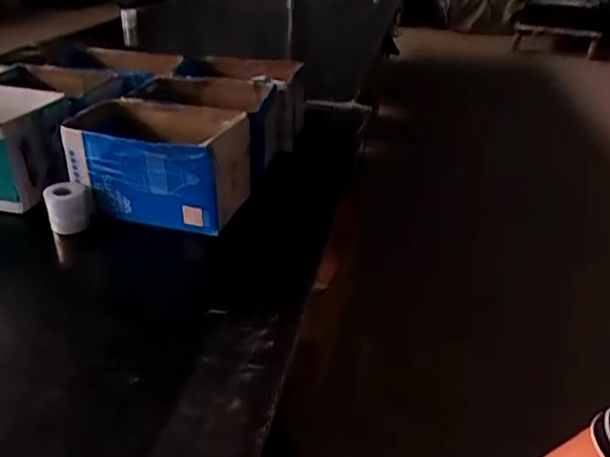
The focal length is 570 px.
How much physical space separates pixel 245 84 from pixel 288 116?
0.108 metres

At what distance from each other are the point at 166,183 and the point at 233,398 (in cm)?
38.2

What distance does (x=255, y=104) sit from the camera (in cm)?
115.8

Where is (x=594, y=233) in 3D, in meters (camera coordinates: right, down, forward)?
(0.754, 0.013, 1.478)

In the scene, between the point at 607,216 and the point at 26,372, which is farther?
the point at 607,216

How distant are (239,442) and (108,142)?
0.507 m

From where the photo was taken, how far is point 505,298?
1341 mm

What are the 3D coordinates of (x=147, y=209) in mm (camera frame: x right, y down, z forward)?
(-254, -31, 914)

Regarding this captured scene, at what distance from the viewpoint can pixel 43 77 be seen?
117.3cm

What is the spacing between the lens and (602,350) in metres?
1.434

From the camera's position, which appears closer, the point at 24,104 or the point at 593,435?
the point at 593,435

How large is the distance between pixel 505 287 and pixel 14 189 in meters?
1.037

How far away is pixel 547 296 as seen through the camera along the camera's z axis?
4.410 feet

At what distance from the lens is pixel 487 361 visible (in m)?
1.462

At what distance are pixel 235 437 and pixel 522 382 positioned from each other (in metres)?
1.086

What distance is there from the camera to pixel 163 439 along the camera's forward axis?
1.898 feet

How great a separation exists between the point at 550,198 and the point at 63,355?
1134 millimetres

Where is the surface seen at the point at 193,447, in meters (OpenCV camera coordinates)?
(-0.111, 0.219, 0.565)

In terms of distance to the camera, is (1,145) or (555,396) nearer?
(1,145)

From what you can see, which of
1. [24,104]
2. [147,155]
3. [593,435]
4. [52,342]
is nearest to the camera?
[593,435]

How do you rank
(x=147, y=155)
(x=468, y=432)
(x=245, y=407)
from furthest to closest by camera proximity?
(x=468, y=432) > (x=147, y=155) > (x=245, y=407)

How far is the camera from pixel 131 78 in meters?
1.107

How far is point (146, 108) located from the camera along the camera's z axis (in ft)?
3.289
